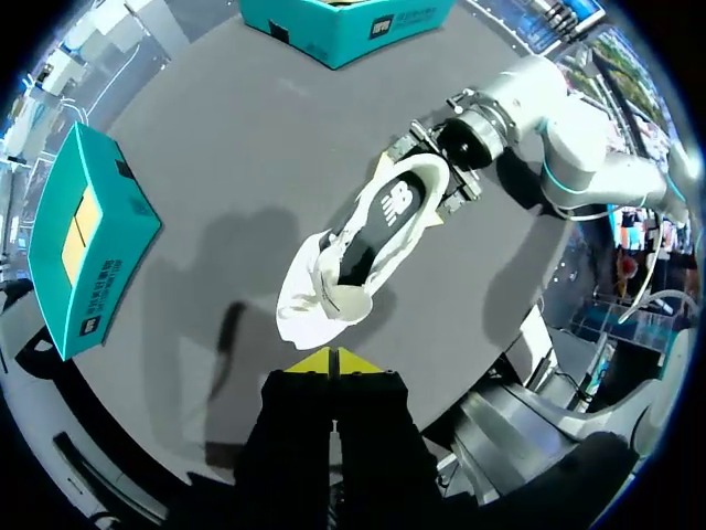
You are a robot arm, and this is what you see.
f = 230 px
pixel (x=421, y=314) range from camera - 0.350 m
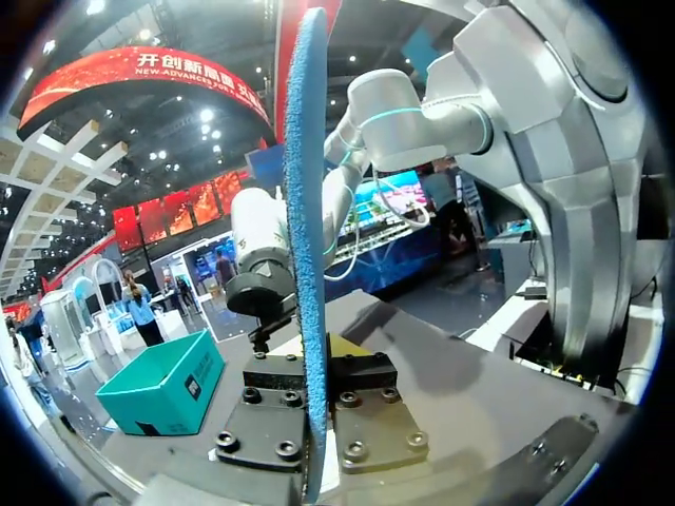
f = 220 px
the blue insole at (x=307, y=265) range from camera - 0.057 m
